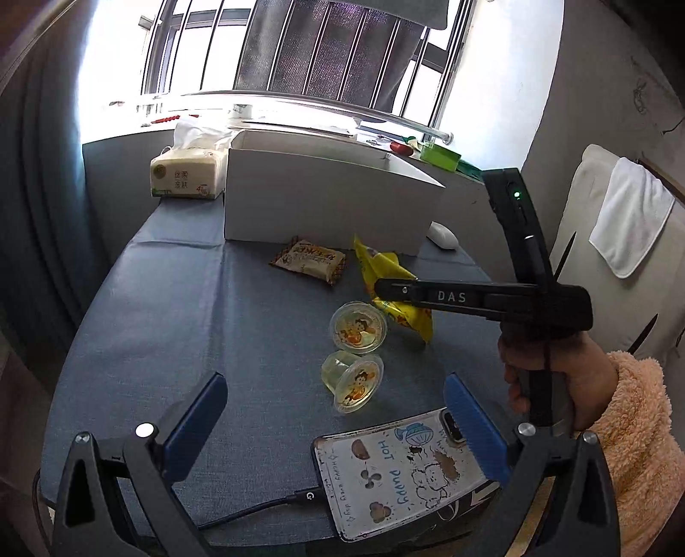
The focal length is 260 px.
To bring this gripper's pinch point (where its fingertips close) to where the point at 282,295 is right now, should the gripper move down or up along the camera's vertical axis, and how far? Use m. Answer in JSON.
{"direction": "up", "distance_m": 0.036}

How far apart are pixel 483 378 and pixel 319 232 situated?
0.858 ft

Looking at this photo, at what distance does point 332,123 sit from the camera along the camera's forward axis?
82.6 centimetres

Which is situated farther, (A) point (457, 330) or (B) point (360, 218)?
(B) point (360, 218)

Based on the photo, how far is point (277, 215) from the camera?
0.305 metres

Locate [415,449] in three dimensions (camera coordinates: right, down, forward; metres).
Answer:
(0.054, 0.106, 0.156)

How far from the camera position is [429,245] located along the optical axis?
0.441 meters

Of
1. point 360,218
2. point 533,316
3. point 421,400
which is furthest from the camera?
point 360,218

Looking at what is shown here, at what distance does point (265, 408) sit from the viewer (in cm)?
16.8

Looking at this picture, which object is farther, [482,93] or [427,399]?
[482,93]

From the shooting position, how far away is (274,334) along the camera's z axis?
0.220 meters

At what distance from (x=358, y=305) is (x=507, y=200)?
14.1cm

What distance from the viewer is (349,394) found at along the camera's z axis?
0.562 ft

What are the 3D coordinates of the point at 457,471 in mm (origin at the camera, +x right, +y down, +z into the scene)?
(87, 126, 145)

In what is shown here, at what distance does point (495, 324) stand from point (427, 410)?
0.193 metres

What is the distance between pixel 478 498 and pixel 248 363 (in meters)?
0.206

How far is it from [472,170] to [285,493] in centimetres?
83.6

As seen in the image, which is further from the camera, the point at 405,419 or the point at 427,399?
the point at 427,399

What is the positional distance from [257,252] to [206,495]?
26.2cm

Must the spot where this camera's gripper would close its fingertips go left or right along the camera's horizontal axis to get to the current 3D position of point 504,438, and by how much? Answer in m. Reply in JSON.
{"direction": "right", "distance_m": 0.051}

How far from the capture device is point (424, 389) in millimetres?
211

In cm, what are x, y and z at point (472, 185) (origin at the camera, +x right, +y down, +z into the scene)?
(36.5, -30.2, 59.8)

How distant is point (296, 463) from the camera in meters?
0.143

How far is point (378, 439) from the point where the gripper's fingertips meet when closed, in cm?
7.3

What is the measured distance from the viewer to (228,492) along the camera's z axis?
11.6 cm

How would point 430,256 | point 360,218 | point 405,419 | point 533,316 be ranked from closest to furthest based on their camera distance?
point 533,316 < point 405,419 < point 360,218 < point 430,256

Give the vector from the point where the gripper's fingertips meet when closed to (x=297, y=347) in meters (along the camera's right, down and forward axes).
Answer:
(-0.033, 0.007, 0.086)
